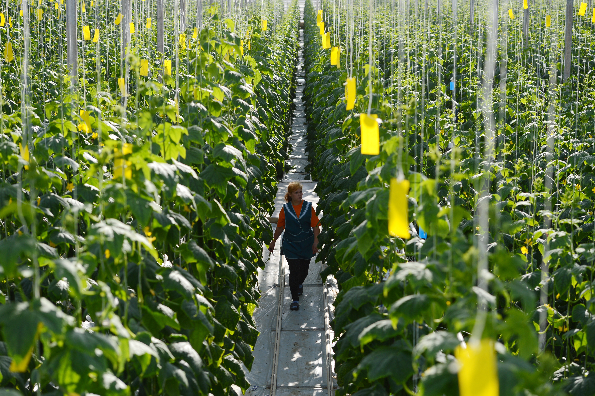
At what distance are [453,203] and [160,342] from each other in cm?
116

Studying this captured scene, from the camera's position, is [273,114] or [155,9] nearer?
[273,114]

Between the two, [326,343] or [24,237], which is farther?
[326,343]

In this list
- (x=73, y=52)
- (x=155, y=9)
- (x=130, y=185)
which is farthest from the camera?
(x=155, y=9)

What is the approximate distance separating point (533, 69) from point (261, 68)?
536cm

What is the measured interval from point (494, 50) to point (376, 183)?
857cm

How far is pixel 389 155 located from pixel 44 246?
1583 mm

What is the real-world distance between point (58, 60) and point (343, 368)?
12.4 metres

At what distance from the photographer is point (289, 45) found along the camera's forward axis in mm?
28766

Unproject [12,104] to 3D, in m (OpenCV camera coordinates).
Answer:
(-2.75, -0.90, 11.22)

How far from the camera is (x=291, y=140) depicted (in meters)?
22.1

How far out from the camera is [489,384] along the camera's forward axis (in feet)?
6.87

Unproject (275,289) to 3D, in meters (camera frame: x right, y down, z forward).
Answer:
(-0.21, 0.86, 10.97)

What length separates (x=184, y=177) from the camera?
5039mm

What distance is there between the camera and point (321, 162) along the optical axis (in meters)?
10.1

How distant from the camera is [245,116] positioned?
25.4 ft

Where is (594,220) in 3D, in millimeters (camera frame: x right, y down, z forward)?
(1796, 135, 7039)

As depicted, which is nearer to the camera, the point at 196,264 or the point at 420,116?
the point at 196,264

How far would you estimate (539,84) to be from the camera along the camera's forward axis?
15.4 metres

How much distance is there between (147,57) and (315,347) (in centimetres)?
647

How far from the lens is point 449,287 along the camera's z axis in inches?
157

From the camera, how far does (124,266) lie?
13.6ft

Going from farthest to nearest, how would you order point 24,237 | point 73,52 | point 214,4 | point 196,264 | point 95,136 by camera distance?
point 73,52 > point 214,4 > point 95,136 > point 196,264 > point 24,237
